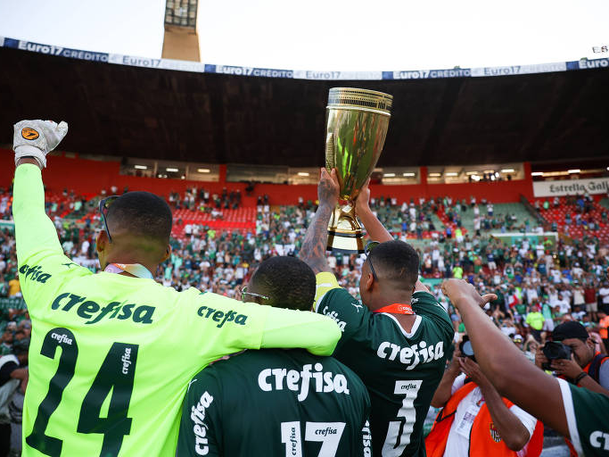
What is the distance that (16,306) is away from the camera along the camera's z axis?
11.3 metres

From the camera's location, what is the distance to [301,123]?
896 inches

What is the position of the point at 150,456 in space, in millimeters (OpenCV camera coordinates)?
(-442, 653, 1268)

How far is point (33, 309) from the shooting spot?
55.0 inches

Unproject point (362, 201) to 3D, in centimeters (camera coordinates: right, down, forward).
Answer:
(34, -16, 261)

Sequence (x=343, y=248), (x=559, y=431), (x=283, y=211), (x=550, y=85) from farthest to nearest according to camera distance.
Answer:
(x=283, y=211), (x=550, y=85), (x=343, y=248), (x=559, y=431)

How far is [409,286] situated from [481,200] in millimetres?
25324

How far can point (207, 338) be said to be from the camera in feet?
4.32

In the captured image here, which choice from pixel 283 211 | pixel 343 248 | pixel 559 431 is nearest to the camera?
pixel 559 431

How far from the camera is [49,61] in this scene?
1940 cm

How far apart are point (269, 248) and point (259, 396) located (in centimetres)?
1927

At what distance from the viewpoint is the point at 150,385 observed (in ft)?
4.28

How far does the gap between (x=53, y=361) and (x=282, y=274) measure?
0.76m

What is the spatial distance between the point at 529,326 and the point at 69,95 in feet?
70.4

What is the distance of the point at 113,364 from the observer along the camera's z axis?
130cm

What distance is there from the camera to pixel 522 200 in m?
24.8

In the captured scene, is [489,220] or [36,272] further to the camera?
[489,220]

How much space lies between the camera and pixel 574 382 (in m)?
2.66

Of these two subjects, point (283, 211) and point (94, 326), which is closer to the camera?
point (94, 326)

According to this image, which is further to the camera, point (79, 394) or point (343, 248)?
point (343, 248)

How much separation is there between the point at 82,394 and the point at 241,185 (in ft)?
84.9

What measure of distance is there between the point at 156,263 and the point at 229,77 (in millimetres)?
20612

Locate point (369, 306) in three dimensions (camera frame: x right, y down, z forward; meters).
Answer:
(0.31, 0.38, 2.14)
